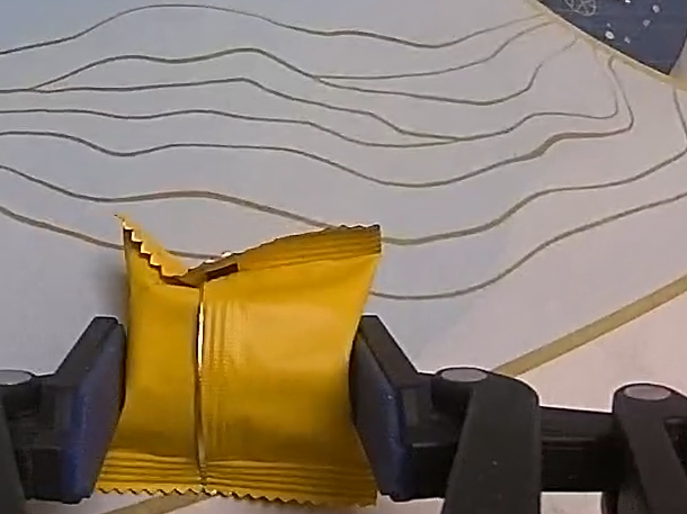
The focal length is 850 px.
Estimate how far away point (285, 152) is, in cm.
19.6
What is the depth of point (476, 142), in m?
0.200
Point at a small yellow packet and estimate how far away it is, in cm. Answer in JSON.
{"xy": [234, 343], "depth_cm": 14.4}
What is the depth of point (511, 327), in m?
0.177
